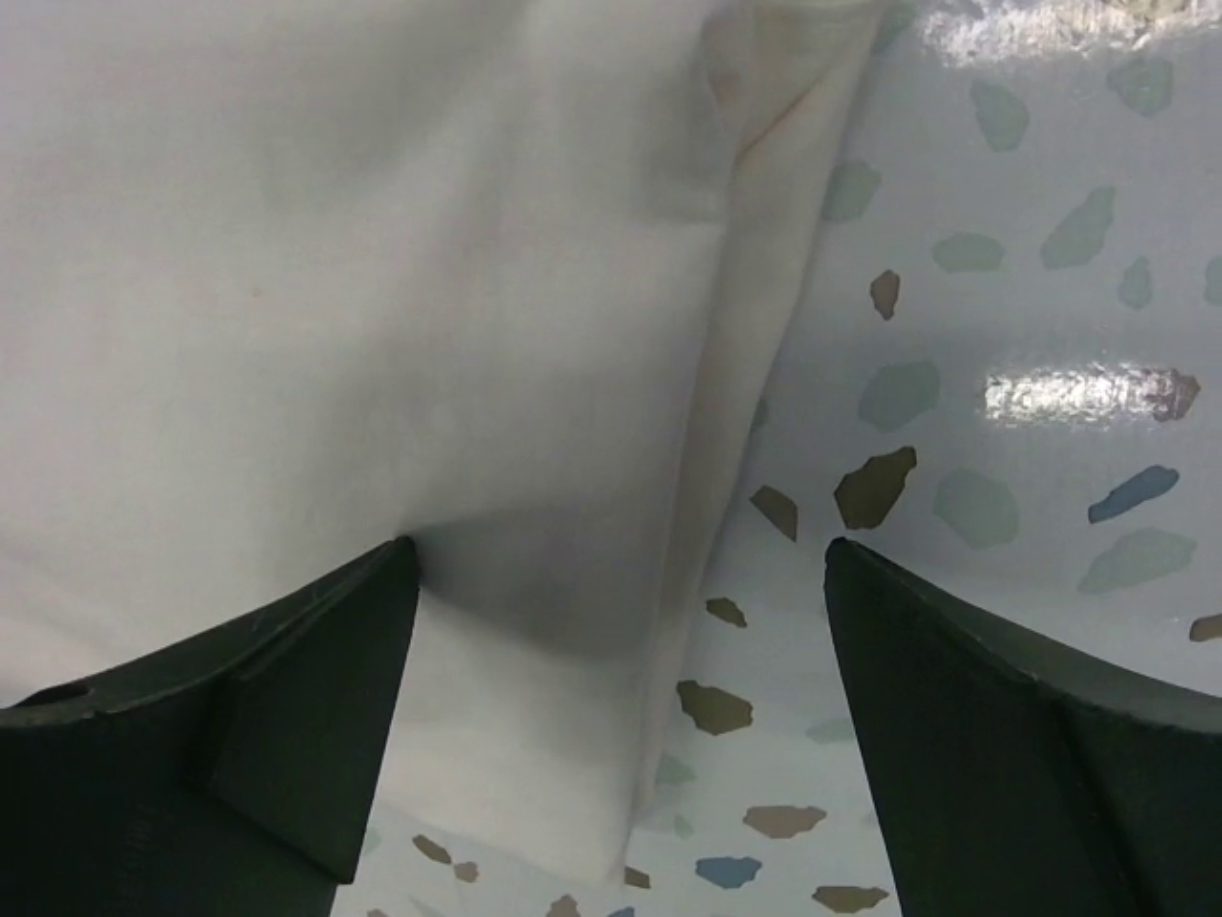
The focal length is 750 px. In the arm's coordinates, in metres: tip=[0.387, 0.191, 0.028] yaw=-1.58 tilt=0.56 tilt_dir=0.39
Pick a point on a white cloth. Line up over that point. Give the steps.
White cloth: at (363, 272)
Spot straight below the gripper: (619, 560)
Error right in the picture ≈ -0.041 m
Error up in the picture ≈ 0.056 m
Picture right, in the arm's axes = (cos(yaw), sin(yaw)) = (cos(-1.58), sin(-1.58)) = (-0.009, -1.000)
Picture up, in the arm's axes = (-sin(yaw), cos(yaw)) = (1.000, -0.009)
Move = error right × picture right + error up × picture up = -0.041 × (-0.009, -1.000) + 0.056 × (1.000, -0.009) = (0.056, 0.040) m
Goal = tip + move = (0.387, 0.191) + (0.056, 0.040) = (0.443, 0.231) m
Length of the move = √(0.056² + 0.040²) = 0.069 m
Already lined up (within 0.02 m)? 0.069 ≥ 0.02, so no
